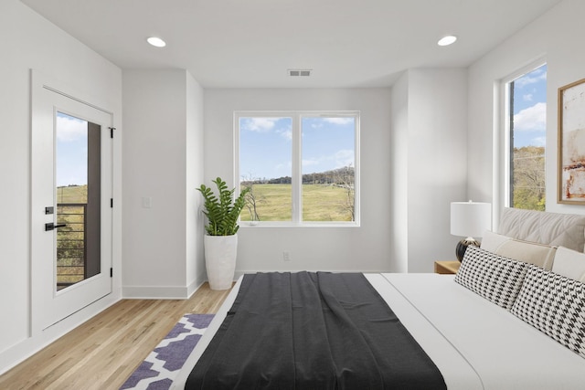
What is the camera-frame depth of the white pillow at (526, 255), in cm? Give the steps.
Edges: (498, 247), (553, 261)
Physical size across the view ≈ 35.0 cm
Size in the image = √((553 − 498)² + (261 − 247)²) = 57 px
Focal length ≈ 320 px
Distance from the camera = focal length × physical size ÷ size in the image = 320 × 35.0 ÷ 57 = 196.5 cm
